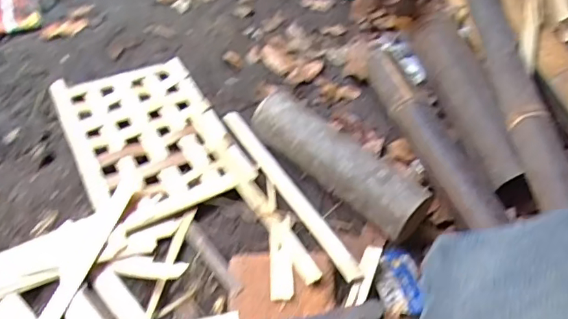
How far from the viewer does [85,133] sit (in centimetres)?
81.5

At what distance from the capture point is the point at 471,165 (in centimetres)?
74.8

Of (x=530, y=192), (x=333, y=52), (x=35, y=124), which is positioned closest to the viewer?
(x=530, y=192)

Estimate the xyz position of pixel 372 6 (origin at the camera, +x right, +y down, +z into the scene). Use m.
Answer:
(0.187, -0.325, 1.095)

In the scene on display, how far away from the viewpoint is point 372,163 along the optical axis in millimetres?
741

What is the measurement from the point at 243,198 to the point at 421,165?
27.5 cm

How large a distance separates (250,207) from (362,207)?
6.12 inches

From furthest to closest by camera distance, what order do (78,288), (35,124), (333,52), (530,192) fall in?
(333,52) → (35,124) → (530,192) → (78,288)

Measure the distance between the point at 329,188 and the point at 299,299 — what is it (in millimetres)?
187

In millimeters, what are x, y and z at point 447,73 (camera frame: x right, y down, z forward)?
(291, -153, 922)

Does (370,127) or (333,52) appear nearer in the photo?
(370,127)

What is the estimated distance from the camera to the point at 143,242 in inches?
27.10

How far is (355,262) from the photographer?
67.6 centimetres

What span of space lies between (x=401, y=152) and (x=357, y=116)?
4.34 inches

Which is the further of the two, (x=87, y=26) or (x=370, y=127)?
(x=87, y=26)

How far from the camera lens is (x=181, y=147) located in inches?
31.88

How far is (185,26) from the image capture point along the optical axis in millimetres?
1039

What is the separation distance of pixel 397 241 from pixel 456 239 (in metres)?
0.513

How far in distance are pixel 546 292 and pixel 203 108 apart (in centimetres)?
73.8

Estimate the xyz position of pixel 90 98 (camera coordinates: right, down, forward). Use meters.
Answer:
(-0.328, -0.103, 0.877)

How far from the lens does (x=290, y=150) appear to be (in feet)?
2.568

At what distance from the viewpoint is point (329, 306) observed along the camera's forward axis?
2.037 feet

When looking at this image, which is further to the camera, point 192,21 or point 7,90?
point 192,21
